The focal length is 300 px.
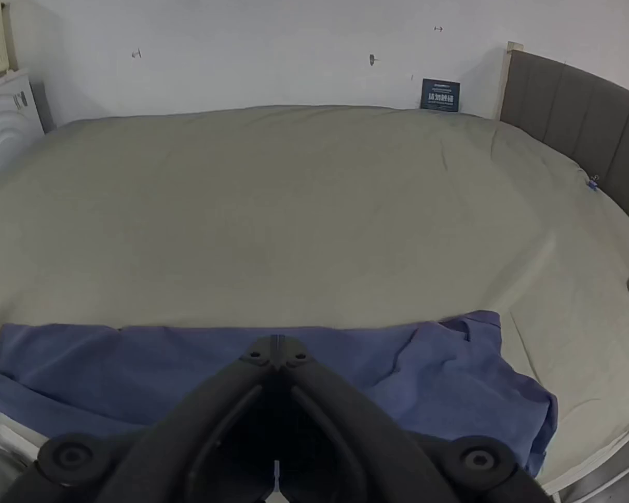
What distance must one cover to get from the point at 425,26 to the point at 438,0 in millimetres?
130

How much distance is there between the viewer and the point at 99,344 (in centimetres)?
26.0

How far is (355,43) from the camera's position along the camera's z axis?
92.2 cm

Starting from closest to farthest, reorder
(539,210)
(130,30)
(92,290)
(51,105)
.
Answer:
(92,290) < (539,210) < (130,30) < (51,105)

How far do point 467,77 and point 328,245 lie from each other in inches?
43.45

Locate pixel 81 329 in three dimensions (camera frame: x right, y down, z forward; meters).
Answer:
(-0.277, 0.107, 0.278)

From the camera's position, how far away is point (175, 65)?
0.935m

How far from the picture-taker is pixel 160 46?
87.5cm

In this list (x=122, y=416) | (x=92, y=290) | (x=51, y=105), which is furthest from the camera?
(x=51, y=105)

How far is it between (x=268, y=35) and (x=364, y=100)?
466 mm

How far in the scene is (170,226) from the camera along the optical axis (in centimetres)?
45.3

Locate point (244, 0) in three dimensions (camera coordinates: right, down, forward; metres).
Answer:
(-0.238, -0.911, 0.788)

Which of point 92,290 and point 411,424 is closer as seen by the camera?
point 411,424

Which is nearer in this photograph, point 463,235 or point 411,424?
point 411,424

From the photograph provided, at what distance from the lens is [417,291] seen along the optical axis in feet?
1.232

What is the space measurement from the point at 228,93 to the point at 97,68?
2.149ft

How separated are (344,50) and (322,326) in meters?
1.044

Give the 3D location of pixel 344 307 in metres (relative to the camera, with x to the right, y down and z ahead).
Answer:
(0.037, 0.068, 0.356)

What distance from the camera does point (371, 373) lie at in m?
0.257

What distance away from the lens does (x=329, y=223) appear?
1.554 feet

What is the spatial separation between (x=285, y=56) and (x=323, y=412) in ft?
3.863

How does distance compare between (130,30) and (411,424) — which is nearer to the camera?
(411,424)

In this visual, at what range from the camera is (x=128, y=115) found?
1.060 m
